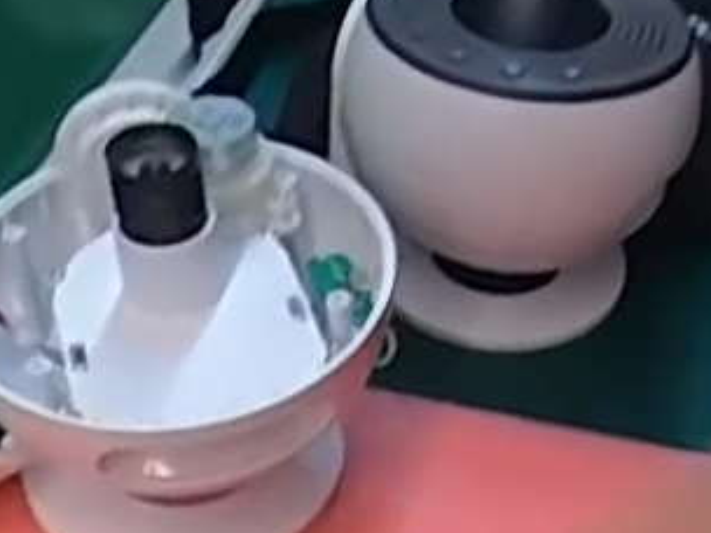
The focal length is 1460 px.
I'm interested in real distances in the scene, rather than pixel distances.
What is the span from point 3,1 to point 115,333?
0.603m

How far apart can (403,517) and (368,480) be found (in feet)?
0.057

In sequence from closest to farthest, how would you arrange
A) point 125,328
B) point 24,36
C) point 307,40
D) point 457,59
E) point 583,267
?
point 125,328 < point 457,59 < point 583,267 < point 307,40 < point 24,36

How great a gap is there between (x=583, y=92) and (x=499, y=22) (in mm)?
44

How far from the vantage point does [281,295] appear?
0.395 meters

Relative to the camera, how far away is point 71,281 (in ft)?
1.319

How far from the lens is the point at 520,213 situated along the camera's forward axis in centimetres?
48.3

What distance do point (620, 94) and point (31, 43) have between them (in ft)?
2.022

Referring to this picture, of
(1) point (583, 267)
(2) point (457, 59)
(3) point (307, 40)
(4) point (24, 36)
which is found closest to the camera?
(2) point (457, 59)

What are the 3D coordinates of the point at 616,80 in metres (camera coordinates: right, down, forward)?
(0.077, -0.055, 0.427)

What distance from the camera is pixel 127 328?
384mm

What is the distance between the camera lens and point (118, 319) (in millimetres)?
386

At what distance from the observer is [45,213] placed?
43.5 cm

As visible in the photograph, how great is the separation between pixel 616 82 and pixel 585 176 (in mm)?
43

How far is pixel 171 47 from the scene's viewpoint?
0.665m

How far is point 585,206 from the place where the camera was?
47.6cm

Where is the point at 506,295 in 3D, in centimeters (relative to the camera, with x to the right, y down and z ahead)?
(5.1, 1.0, 49.3)

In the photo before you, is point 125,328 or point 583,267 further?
point 583,267

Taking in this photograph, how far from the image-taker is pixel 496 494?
0.420 meters

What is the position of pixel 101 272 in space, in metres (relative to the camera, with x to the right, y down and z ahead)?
(-0.068, 0.002, 0.396)

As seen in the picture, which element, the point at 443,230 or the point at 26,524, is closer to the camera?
the point at 26,524

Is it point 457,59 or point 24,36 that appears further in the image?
point 24,36
